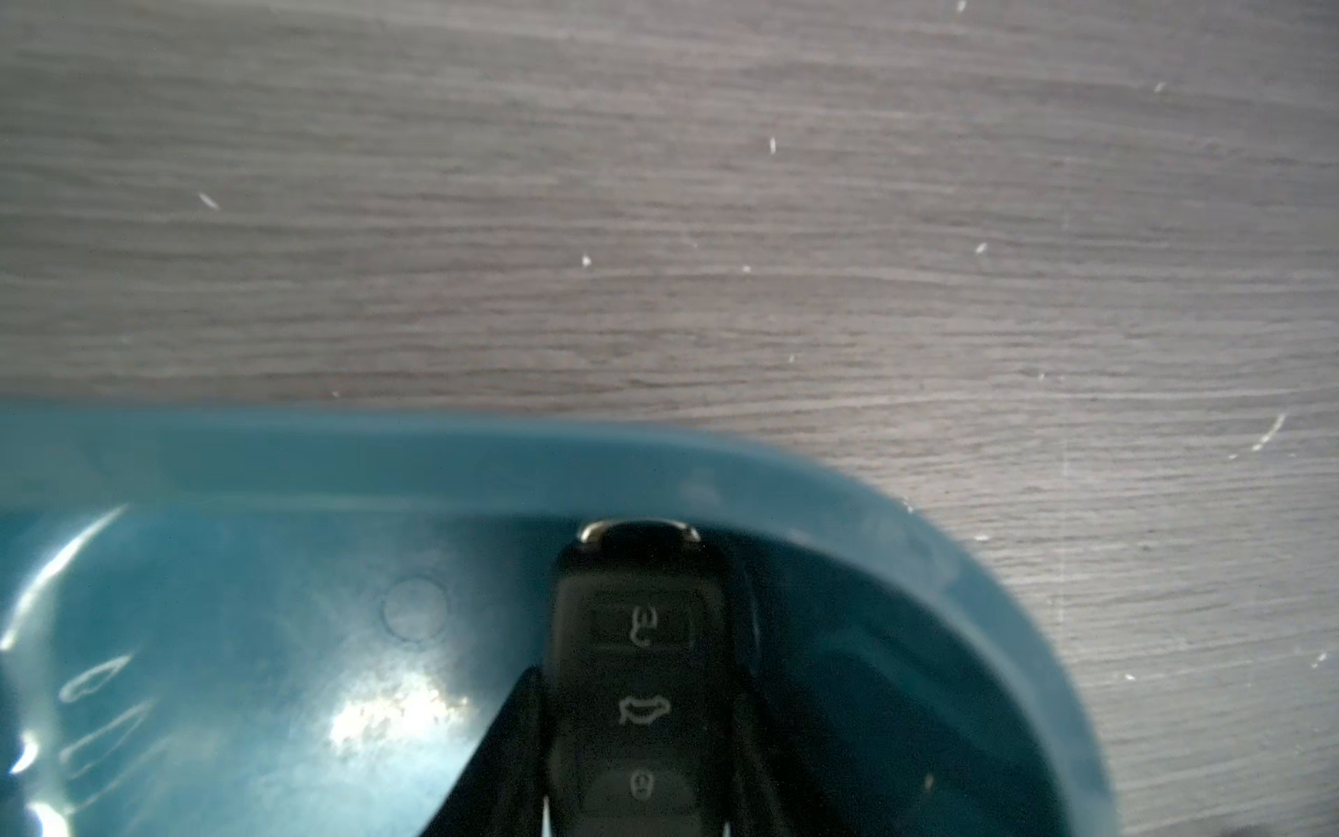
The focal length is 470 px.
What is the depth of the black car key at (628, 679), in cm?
7.7
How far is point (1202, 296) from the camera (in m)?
0.11
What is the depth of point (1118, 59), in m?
0.10
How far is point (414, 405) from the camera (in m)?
0.09
